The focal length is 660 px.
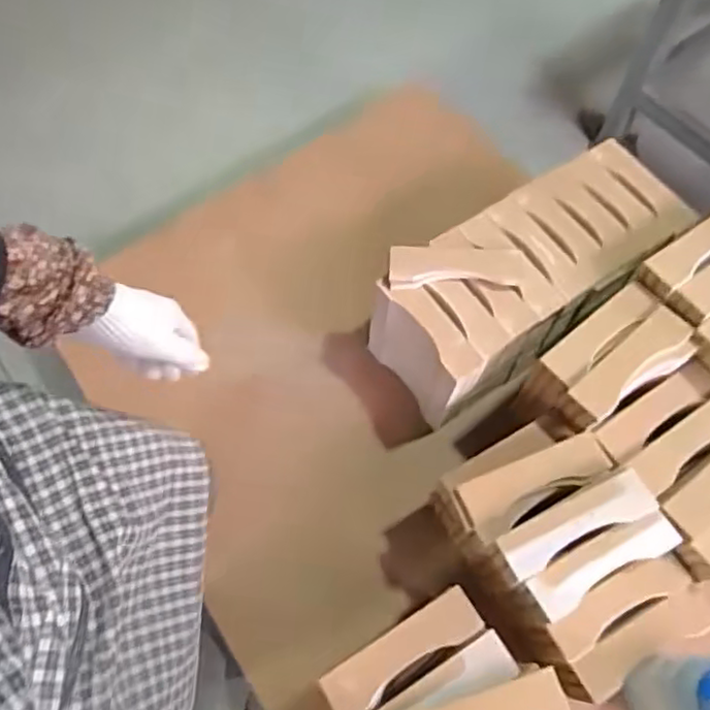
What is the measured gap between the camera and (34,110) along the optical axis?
2.184 metres

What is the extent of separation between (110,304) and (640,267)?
2.396ft

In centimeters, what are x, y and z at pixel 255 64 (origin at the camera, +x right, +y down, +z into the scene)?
(-34.7, -100.3, 222.7)

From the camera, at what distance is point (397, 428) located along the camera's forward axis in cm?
113.1

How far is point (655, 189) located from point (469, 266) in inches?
13.06

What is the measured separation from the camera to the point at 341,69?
2.194 meters

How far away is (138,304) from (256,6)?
197.1 centimetres

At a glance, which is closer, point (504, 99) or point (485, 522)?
point (485, 522)

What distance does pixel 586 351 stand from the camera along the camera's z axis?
2.985 feet

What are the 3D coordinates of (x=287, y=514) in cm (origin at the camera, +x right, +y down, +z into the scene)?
(-11.4, 26.1, 110.4)

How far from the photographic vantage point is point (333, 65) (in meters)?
2.198

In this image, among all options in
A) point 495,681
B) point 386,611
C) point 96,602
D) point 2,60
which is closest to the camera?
point 96,602

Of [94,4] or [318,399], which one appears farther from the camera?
[94,4]

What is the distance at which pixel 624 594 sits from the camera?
86.1 centimetres

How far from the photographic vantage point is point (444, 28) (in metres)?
2.075

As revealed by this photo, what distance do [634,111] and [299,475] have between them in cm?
106.8

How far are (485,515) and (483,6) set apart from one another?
173.3cm

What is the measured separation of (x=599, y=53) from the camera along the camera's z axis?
1543mm

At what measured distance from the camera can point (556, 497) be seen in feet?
2.805

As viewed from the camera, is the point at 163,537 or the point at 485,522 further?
the point at 485,522

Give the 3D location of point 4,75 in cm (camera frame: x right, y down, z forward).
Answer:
(-119.8, -95.4, 216.0)

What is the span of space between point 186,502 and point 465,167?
0.930 meters

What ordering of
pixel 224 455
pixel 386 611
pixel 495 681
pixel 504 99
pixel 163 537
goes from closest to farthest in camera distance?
pixel 163 537
pixel 495 681
pixel 386 611
pixel 224 455
pixel 504 99
